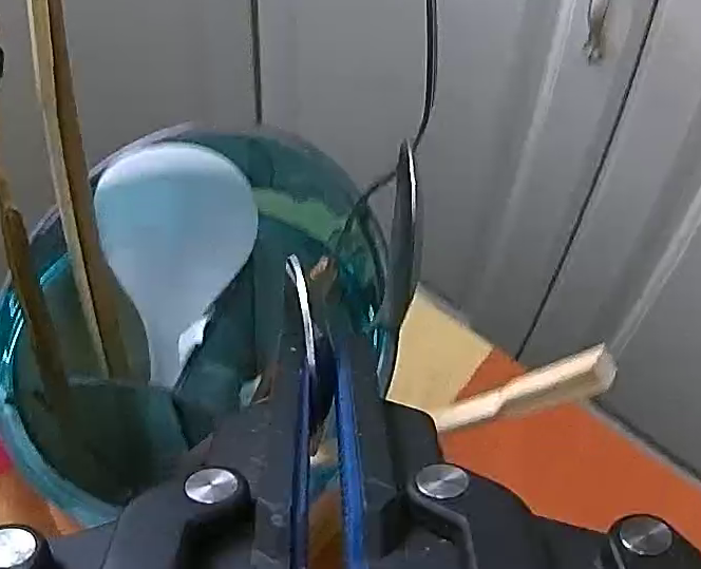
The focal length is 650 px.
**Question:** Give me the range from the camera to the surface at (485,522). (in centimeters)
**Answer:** roughly 7.7 cm

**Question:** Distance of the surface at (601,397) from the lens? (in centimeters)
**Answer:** roughly 70.4 cm

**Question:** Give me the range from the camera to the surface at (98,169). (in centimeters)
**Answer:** roughly 19.4 cm

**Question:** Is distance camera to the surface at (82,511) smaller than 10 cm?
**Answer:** no

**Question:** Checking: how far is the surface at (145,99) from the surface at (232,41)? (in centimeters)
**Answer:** roughly 13.5 cm

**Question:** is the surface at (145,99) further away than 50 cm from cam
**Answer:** yes

